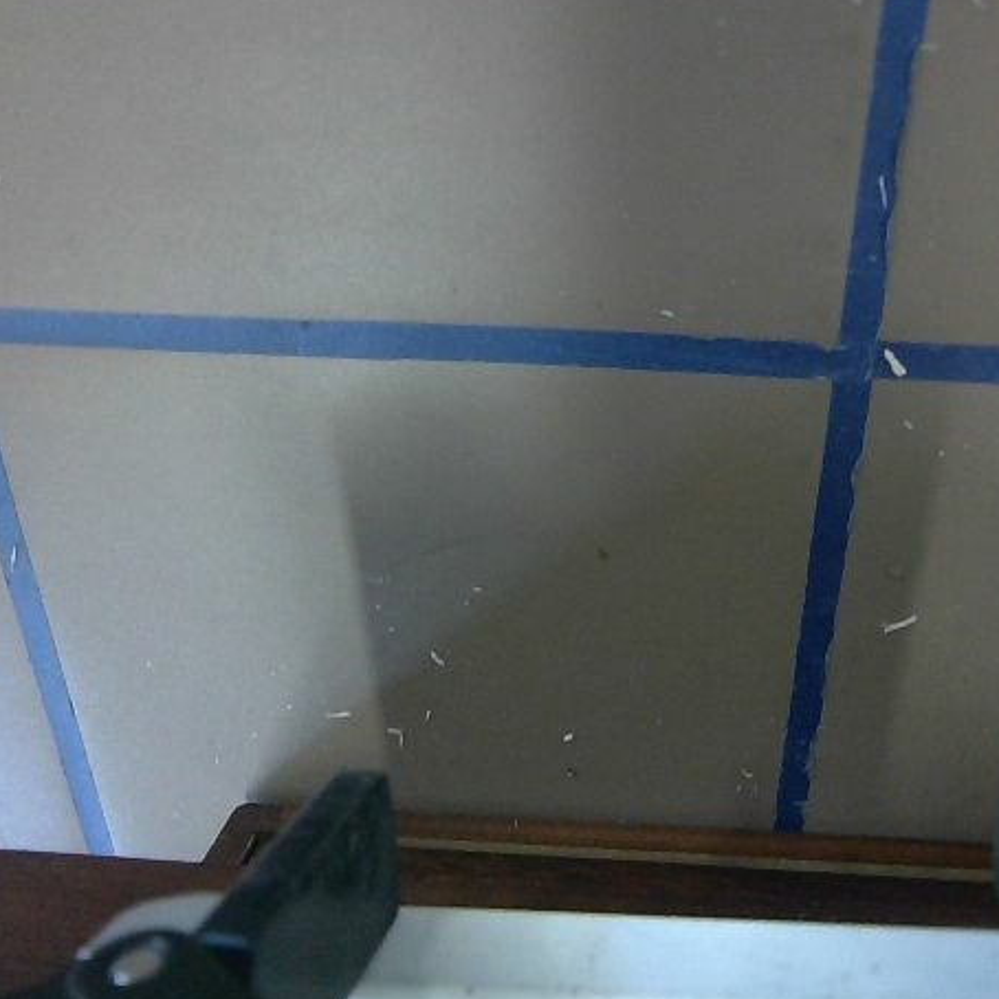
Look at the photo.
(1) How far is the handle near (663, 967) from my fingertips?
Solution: approx. 1.2 inches
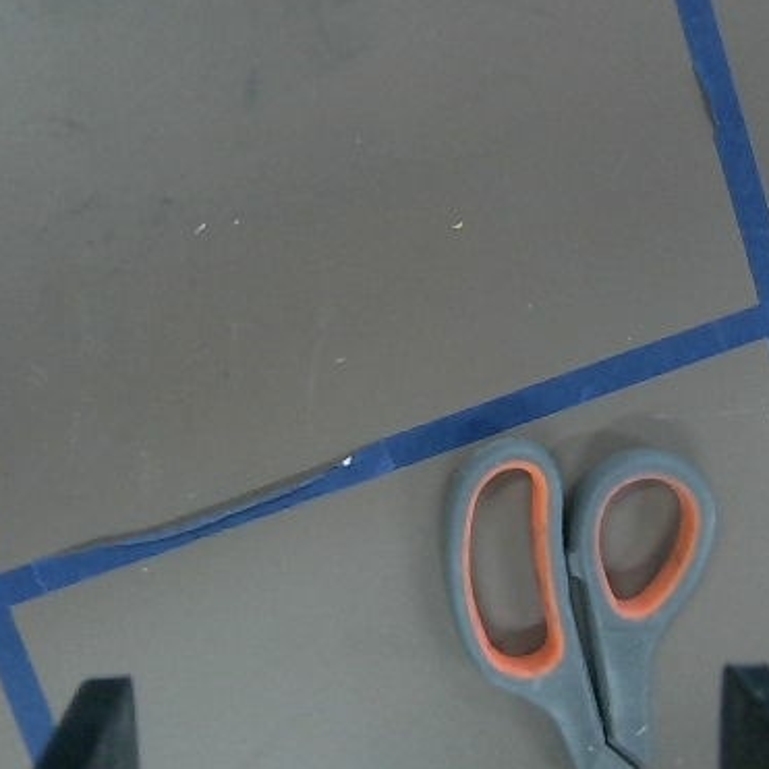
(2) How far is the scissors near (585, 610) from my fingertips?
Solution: approx. 5.2 inches
